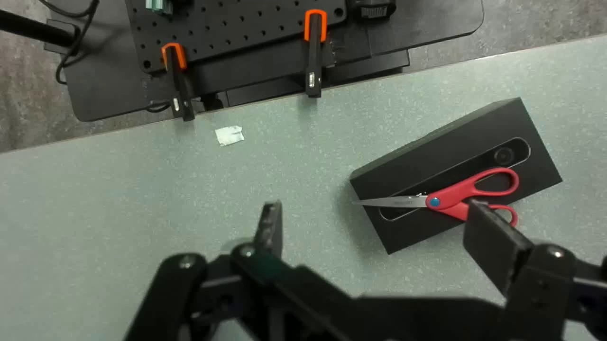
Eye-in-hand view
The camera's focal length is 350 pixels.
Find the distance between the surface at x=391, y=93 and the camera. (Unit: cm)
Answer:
The surface at x=391, y=93 sits about 46.5 cm away.
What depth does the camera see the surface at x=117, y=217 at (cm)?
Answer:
The camera is 56.8 cm from the surface at x=117, y=217.
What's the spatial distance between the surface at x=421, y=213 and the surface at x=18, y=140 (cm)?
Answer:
Somewhere around 181.7 cm.
